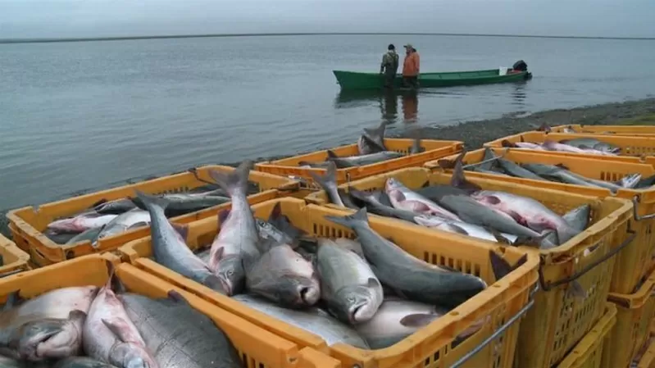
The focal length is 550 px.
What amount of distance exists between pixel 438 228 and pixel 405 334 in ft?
4.77

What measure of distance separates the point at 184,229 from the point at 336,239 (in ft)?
3.50

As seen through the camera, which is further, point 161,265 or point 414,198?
point 414,198

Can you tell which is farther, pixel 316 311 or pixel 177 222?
pixel 177 222

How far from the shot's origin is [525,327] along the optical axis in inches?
122

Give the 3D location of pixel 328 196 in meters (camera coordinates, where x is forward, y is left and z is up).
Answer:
(4.54, -0.01, -0.10)

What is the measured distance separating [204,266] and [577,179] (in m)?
3.70

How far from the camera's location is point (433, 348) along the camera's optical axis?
215 centimetres

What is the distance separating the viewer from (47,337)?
2.48 m

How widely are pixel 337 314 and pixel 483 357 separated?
738mm

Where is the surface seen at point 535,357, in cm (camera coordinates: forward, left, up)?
(311, -117, -98)

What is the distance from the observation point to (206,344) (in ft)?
7.48

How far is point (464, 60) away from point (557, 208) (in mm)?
75181

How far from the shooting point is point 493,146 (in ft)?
21.6

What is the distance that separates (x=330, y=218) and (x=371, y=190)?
113 cm

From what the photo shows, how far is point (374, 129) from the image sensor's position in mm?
7398

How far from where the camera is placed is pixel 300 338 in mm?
2121

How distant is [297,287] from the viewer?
2.93 meters

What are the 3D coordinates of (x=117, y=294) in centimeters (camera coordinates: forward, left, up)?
(291, 110, -58)

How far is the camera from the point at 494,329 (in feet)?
8.38

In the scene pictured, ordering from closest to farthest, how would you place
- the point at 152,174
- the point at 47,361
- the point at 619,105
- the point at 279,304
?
the point at 47,361 < the point at 279,304 < the point at 152,174 < the point at 619,105

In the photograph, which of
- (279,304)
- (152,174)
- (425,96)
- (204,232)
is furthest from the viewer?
(425,96)

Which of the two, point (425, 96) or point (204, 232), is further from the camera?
point (425, 96)
